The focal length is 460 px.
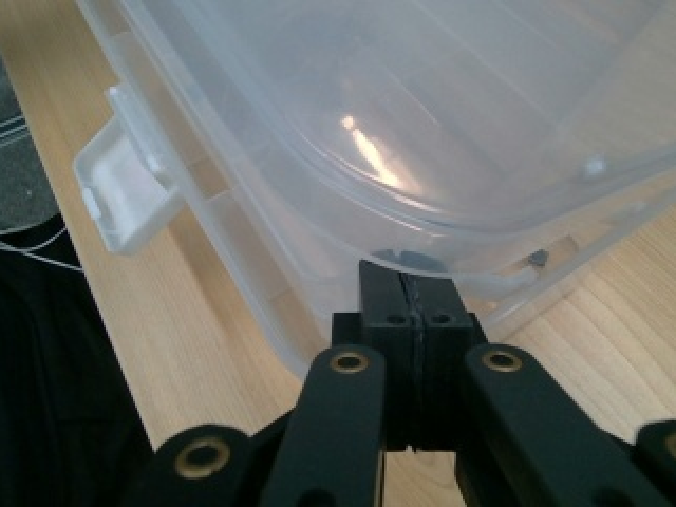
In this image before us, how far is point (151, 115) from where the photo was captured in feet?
0.698

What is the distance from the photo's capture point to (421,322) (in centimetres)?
8.2

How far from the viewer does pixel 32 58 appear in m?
0.393

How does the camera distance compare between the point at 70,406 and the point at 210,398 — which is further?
the point at 70,406

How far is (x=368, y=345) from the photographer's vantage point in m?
0.080

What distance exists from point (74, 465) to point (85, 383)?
0.168 feet

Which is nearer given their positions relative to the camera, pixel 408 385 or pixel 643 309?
pixel 408 385

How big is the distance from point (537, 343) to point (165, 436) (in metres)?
0.203

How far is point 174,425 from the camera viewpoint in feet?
0.799

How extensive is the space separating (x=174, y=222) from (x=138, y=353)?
0.284 feet

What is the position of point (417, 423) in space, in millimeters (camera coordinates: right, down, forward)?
(14, 30, 79)

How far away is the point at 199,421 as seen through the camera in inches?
9.58

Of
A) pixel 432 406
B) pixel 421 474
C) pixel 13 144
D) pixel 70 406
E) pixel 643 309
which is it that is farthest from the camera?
pixel 13 144

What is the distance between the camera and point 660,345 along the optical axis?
0.782ft

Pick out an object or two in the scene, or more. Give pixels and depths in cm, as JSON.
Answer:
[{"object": "latch", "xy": [119, 191], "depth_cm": 23.5}]

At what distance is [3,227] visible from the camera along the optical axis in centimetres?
41.0

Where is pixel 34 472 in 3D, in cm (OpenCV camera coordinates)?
(-15.6, 11.3, 24.3)

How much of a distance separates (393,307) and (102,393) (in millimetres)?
274
